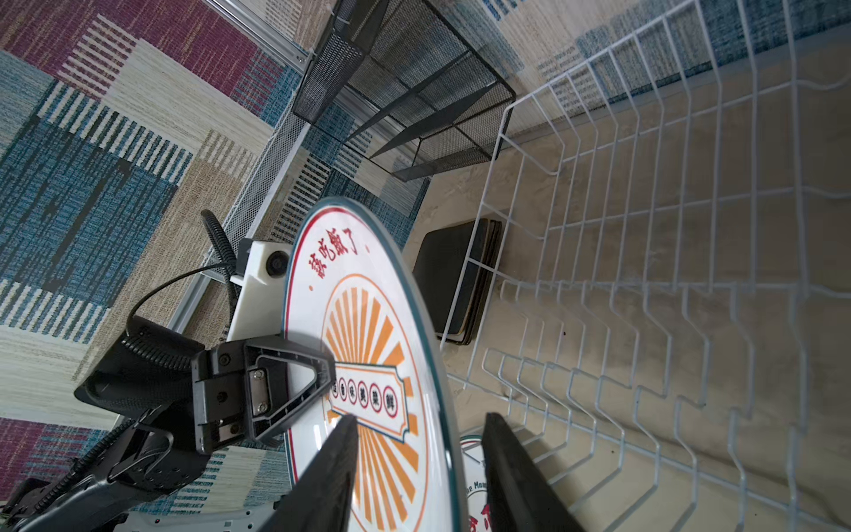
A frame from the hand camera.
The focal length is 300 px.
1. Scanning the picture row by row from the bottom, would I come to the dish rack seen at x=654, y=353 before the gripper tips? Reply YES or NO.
NO
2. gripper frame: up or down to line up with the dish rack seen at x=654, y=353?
down
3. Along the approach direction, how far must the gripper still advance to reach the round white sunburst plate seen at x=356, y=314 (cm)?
about 7.2 centimetres
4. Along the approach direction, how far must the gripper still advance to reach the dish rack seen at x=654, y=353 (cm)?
about 16.4 centimetres
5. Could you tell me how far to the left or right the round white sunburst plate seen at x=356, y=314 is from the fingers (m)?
0.033 metres left
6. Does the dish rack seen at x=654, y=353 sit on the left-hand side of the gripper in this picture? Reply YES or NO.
NO
